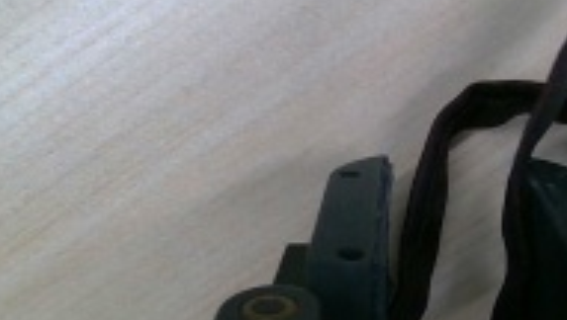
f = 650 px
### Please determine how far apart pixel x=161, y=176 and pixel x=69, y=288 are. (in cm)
Somewhere around 2.6 centimeters.

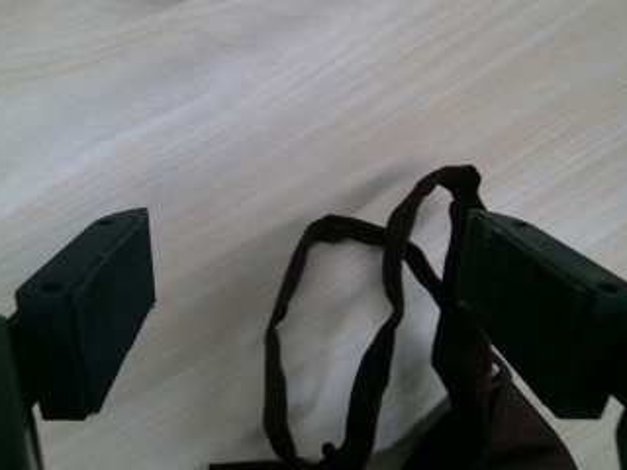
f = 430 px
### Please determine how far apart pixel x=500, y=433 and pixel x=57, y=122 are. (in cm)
Somewhere around 18.5 centimeters.

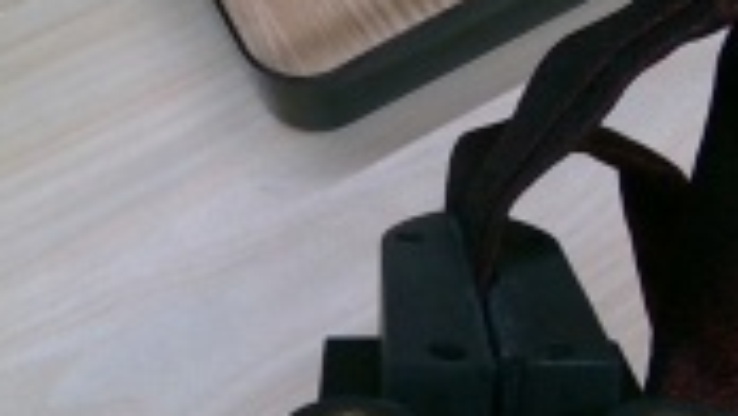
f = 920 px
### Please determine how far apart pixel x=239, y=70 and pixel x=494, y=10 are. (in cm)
Somewhere around 7.6 centimeters.

